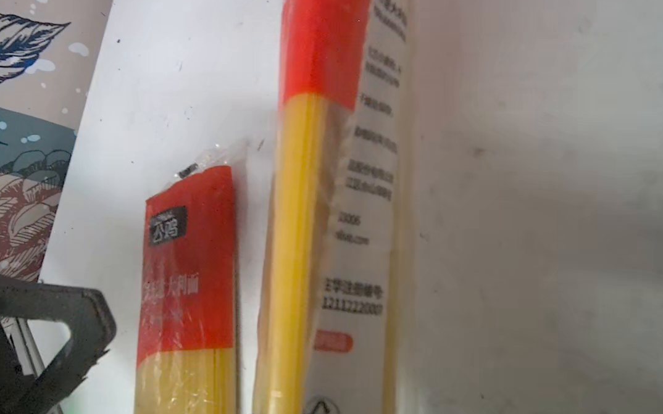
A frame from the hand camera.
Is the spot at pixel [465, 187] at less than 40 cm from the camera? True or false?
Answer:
True.
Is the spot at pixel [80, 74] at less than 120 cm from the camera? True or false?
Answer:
True.
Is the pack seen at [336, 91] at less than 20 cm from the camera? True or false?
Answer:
True.
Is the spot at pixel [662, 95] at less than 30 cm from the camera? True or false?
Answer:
True.
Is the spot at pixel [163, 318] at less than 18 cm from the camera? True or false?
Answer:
False.
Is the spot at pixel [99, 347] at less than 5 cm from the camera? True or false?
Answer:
False.
